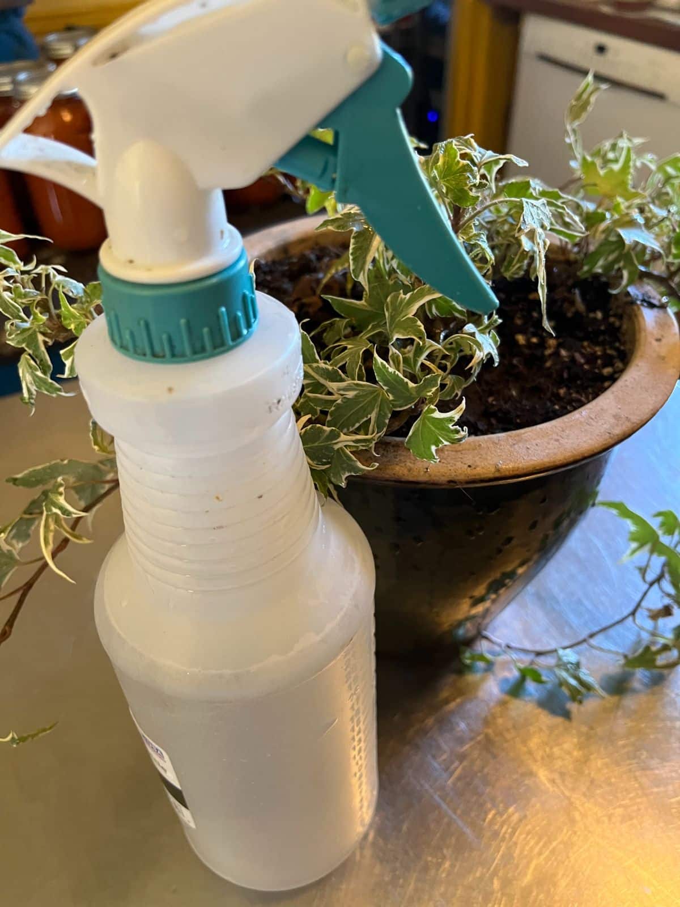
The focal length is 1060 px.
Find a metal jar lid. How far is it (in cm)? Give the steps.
Position in the image: (36, 84)
Edge pixels: (15, 84), (77, 90)
Apparent span = √((77 - 15)² + (90 - 84)²) = 62 px
Physical span ≈ 5.0 cm
Distance = focal length · physical span / apparent span = 1060 · 5.0 / 62 = 85.5 cm
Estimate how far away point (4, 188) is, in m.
0.91
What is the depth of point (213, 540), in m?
0.41
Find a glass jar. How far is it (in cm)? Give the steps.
Position in the image: (54, 197)
Edge pixels: (42, 75), (75, 251)
Apparent span = √((75 - 42)² + (251 - 75)²) = 179 px
Physical span ≈ 15.5 cm
Distance = focal length · physical span / apparent span = 1060 · 15.5 / 179 = 91.8 cm
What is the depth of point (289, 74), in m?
0.34
